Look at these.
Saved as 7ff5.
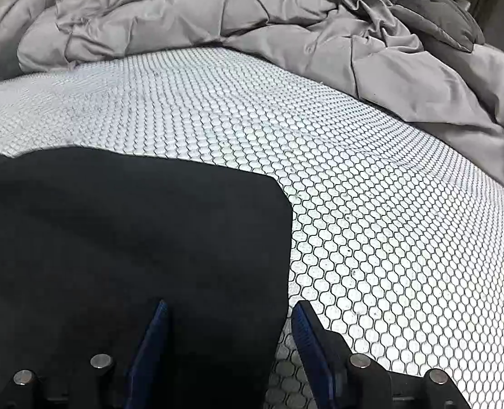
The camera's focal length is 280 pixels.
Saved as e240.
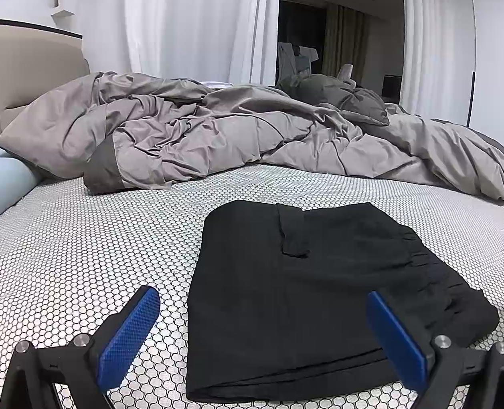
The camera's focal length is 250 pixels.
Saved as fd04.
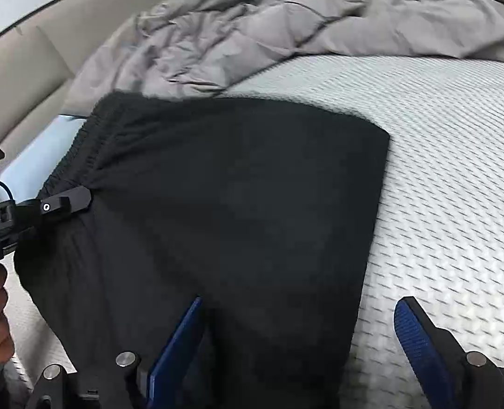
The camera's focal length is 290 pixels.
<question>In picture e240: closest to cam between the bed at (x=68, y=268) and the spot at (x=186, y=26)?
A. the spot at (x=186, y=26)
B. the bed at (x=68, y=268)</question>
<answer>B. the bed at (x=68, y=268)</answer>
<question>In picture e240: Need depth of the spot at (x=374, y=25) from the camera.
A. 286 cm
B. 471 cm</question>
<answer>A. 286 cm</answer>
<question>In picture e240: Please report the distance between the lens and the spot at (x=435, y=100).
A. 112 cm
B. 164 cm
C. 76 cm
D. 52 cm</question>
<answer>B. 164 cm</answer>
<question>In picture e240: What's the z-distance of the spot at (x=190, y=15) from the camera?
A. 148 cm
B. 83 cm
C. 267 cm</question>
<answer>A. 148 cm</answer>
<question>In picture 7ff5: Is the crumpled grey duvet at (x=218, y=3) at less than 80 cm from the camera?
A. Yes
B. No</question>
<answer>A. Yes</answer>
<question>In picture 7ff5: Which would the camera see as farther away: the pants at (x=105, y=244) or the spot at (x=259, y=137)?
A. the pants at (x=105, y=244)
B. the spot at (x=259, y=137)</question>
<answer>B. the spot at (x=259, y=137)</answer>
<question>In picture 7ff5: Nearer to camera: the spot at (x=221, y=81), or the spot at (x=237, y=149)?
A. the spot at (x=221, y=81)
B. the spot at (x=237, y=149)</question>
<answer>B. the spot at (x=237, y=149)</answer>
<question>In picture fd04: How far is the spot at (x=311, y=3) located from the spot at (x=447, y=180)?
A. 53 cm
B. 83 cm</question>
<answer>A. 53 cm</answer>
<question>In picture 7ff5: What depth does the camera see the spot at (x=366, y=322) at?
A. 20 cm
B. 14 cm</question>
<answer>B. 14 cm</answer>
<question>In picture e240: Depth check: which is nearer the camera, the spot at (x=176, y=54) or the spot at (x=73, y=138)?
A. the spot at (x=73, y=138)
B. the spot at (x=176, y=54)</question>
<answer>A. the spot at (x=73, y=138)</answer>
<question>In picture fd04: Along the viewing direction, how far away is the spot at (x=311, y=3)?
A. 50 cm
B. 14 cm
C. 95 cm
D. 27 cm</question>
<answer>A. 50 cm</answer>
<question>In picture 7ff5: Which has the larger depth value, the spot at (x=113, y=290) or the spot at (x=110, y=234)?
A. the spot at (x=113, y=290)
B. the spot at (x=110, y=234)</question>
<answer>B. the spot at (x=110, y=234)</answer>
